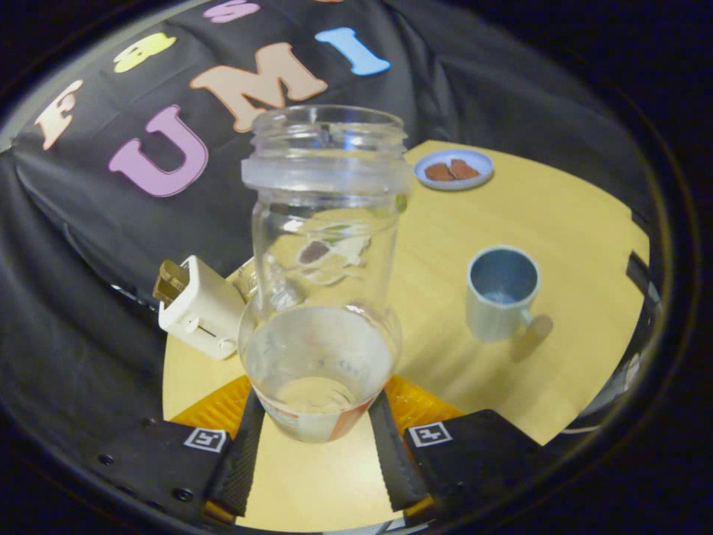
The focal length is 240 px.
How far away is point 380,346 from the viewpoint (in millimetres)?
84

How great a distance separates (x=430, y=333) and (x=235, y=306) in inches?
13.79

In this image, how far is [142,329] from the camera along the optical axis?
0.534 m

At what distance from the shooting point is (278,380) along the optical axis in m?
0.077

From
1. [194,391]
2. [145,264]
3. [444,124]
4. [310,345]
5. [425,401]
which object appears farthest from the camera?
[444,124]

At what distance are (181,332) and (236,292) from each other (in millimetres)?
202

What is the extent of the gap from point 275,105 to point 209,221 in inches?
17.66

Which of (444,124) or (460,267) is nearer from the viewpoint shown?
(460,267)

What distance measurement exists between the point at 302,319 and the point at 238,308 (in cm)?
40.8

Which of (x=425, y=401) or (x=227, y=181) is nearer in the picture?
(x=425, y=401)

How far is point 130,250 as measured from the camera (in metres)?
0.516

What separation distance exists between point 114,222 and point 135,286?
27.4cm

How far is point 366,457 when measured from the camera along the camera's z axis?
194mm

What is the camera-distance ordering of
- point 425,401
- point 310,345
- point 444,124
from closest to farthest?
point 310,345
point 425,401
point 444,124

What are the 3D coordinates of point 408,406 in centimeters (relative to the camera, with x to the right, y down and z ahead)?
(2.7, 7.4, 9.5)

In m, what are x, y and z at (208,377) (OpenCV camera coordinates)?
(-0.272, 0.241, 0.352)

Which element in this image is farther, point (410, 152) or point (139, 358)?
point (410, 152)

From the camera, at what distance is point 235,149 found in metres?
0.547

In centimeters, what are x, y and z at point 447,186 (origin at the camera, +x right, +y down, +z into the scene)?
(21.1, -20.9, 49.7)

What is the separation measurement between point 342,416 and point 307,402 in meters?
0.020

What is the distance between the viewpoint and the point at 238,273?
58.2 centimetres

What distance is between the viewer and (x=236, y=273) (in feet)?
1.923

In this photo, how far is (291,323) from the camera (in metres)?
0.074
